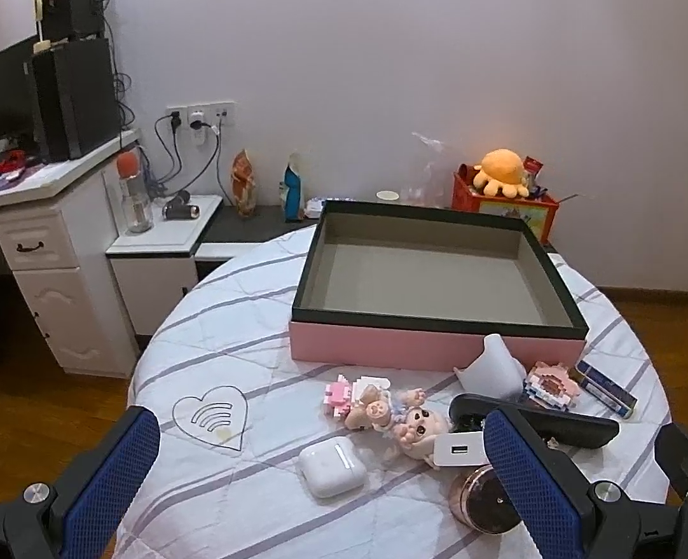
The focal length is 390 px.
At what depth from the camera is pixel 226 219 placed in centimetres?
129.0

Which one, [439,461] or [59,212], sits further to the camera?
[59,212]

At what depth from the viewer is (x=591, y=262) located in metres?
1.552

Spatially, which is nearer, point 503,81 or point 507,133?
point 503,81

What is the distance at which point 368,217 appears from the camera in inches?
20.77

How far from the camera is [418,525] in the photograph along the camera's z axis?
228 millimetres

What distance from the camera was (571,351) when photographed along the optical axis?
0.333 metres

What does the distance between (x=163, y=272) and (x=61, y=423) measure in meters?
0.647

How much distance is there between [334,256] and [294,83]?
2.972 ft

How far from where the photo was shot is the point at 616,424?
0.809 feet

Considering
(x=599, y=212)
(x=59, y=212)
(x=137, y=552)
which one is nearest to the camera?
(x=137, y=552)

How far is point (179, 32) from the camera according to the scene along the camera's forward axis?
40.75 inches

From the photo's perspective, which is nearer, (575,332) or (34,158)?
(575,332)

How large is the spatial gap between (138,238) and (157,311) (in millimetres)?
256

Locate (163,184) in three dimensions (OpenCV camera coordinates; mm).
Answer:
(-672, -363, 1335)

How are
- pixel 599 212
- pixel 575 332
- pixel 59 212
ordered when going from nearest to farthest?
pixel 575 332 → pixel 59 212 → pixel 599 212

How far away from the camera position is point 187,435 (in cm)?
27.9

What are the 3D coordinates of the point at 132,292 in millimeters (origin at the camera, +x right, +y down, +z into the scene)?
(-689, 39, 1150)

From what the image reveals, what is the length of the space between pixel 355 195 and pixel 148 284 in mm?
771

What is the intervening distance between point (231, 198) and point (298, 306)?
1.135 m

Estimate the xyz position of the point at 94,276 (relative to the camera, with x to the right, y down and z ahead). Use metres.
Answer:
(-0.739, -0.014, 0.997)

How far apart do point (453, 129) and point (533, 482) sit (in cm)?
133.7

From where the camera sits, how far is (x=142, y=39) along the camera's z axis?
1.032 metres
